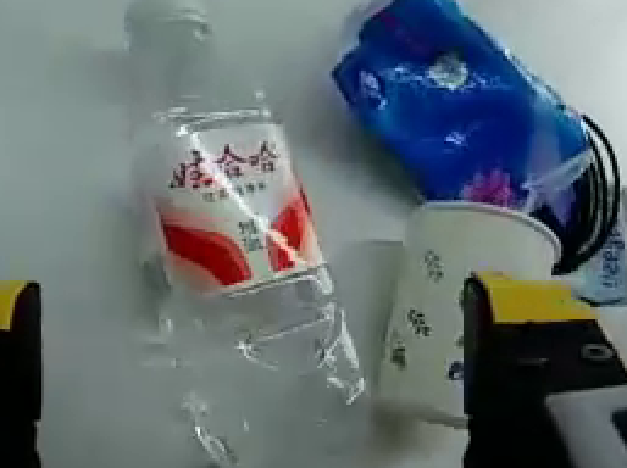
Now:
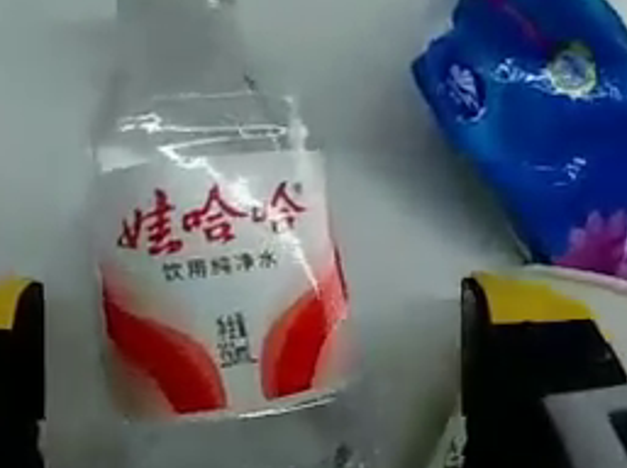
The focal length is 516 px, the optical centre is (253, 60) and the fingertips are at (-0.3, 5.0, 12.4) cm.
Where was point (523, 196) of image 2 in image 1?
[420, 161]
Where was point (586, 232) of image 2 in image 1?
[473, 187]
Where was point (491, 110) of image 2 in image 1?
[391, 101]
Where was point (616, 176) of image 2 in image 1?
[491, 144]
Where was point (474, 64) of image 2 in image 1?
[376, 69]
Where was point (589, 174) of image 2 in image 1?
[469, 143]
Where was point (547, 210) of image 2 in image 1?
[440, 171]
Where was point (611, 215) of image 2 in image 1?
[490, 173]
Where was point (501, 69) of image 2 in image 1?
[396, 72]
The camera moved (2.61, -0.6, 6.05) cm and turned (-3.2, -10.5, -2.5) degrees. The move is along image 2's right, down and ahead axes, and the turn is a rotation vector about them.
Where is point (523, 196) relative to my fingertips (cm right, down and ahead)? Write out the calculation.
Match in image 1: (420, 161)
Lens distortion: too large to triangulate
Estimated depth: about 14.4 cm
Right of the camera: about 8.6 cm
Down from the camera: about 4.3 cm
Offset = (right, down, depth) - fingertips = (8.6, 4.3, 14.4) - (-0.3, 5.0, 12.4) = (8.9, -0.7, 2.0) cm
Between the fingers? no
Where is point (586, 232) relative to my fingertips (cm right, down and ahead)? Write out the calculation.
Match in image 1: (473, 187)
Lens distortion: too large to triangulate
Estimated depth: about 14.0 cm
Right of the camera: about 11.2 cm
Down from the camera: about 5.8 cm
Offset = (right, down, depth) - fingertips = (11.2, 5.8, 14.0) - (-0.3, 5.0, 12.4) = (11.5, 0.8, 1.6) cm
Between the fingers? no
